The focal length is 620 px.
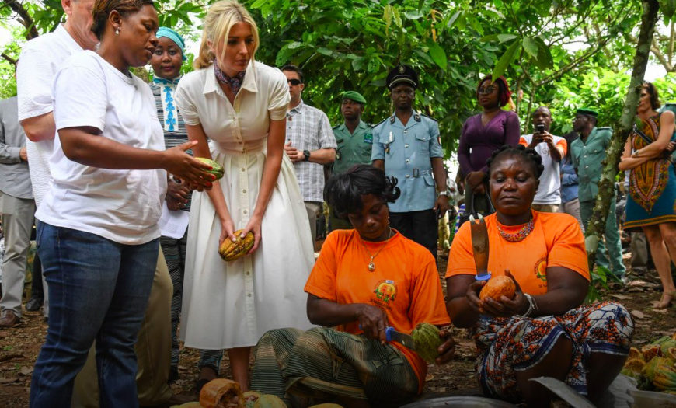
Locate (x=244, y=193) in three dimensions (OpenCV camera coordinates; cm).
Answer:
(-51, -5, 338)

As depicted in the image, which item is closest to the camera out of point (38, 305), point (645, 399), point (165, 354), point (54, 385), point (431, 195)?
point (54, 385)

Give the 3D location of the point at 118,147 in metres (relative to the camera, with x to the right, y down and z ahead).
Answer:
(-0.76, -0.20, 2.17)

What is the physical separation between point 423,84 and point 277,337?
15.6 ft

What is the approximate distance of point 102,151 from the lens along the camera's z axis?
2.14m

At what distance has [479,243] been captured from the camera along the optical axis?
2.69m

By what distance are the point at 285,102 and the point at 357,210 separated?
79 cm

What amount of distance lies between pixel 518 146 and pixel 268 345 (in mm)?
1496

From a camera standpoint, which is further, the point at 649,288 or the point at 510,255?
the point at 649,288

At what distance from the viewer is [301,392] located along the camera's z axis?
2.73m

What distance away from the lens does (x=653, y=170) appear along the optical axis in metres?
5.80

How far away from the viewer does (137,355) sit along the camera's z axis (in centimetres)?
321

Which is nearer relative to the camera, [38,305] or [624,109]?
[624,109]

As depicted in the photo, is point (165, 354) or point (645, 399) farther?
point (165, 354)

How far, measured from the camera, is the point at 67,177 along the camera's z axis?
2.26 m

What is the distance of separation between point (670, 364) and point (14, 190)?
5476 millimetres

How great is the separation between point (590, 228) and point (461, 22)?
146 cm

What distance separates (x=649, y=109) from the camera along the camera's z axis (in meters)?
5.84

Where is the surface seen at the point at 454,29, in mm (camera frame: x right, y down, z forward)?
(1290, -1942, 6926)

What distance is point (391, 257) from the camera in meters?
2.96

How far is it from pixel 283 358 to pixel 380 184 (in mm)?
917

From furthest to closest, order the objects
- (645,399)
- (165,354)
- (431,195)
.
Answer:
(431,195) > (165,354) > (645,399)

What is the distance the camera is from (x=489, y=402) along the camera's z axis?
8.27 ft
